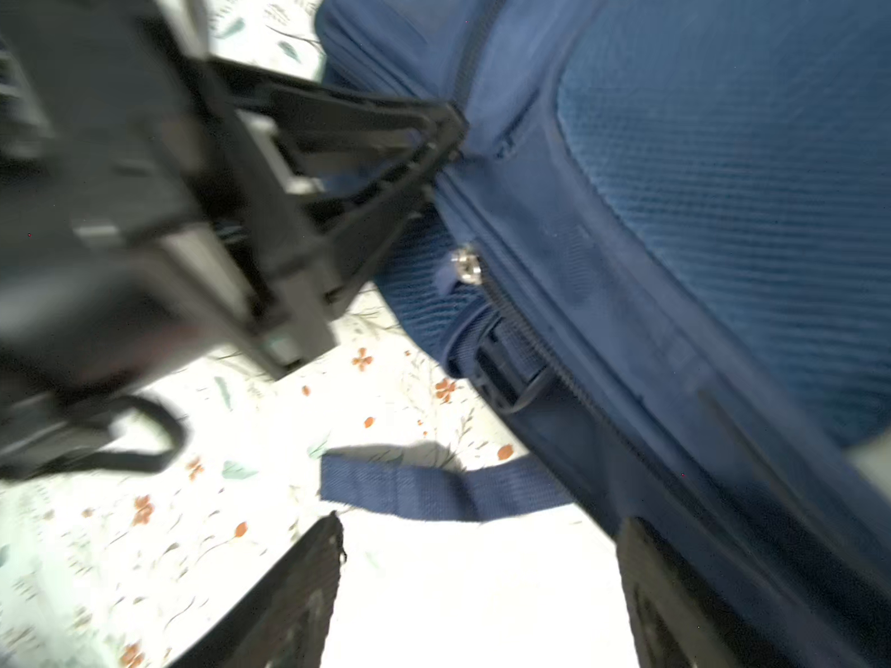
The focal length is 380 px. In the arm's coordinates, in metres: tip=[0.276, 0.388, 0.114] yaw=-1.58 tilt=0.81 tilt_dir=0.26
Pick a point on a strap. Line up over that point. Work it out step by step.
Strap: pixel (510, 490)
Spot straight below the gripper: (534, 493)
Offset right in the image: about -0.012 m
Offset up in the image: about 0.002 m
Image right, in the arm's axes = (cos(yaw), sin(yaw)) = (cos(-1.58), sin(-1.58)) = (-0.009, -1.000)
Image up, in the arm's axes = (-sin(yaw), cos(yaw)) = (1.000, -0.009)
Move = offset right * image right + offset up * image up = -0.012 * (-0.009, -1.000) + 0.002 * (1.000, -0.009) = (0.002, 0.012) m
Goal = tip + move = (0.276, 0.388) + (0.002, 0.012) = (0.278, 0.400) m
Distance to move = sqrt(0.002^2 + 0.012^2) = 0.012 m
Already lined up (within 0.02 m)? 0.012 < 0.02, so yes
